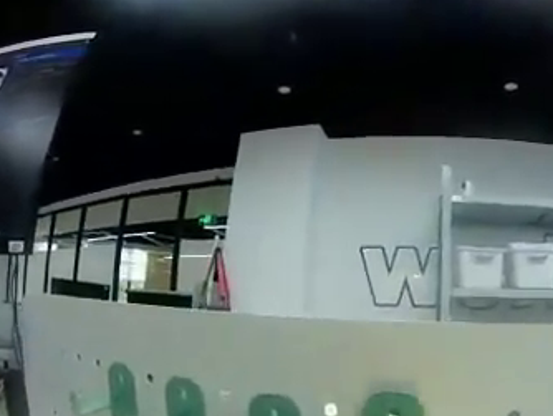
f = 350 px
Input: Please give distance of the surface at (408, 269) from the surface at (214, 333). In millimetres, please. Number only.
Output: 2535
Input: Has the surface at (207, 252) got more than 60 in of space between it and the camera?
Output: yes
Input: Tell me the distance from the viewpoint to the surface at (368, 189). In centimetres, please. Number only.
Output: 277
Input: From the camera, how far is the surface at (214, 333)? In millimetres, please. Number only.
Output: 155
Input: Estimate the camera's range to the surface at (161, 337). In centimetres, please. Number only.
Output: 17
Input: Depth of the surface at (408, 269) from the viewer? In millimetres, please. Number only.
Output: 2448
